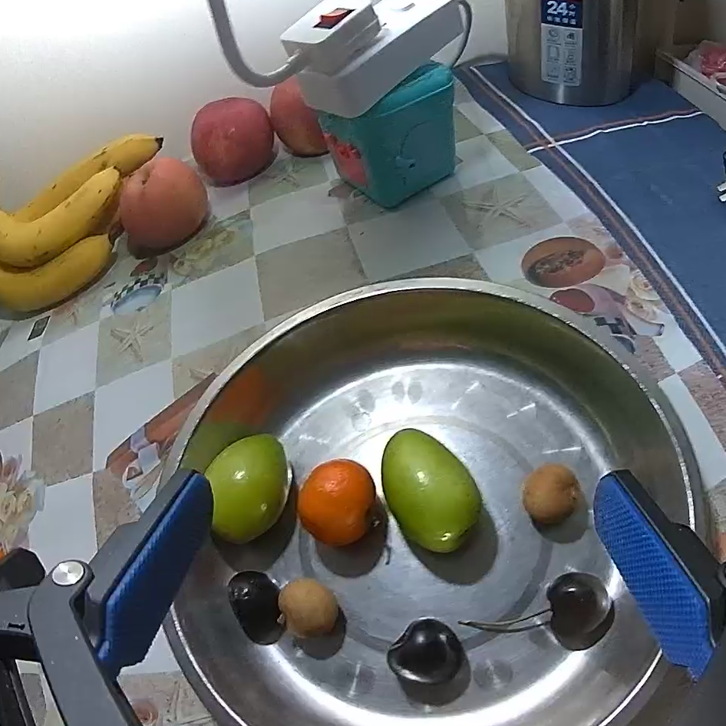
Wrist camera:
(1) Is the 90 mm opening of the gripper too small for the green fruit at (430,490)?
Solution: no
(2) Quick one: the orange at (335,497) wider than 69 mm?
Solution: no
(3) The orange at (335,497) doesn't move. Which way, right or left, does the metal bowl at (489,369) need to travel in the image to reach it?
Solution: left
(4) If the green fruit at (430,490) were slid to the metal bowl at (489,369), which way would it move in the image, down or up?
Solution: up
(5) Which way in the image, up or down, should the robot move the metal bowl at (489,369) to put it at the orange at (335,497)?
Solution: down
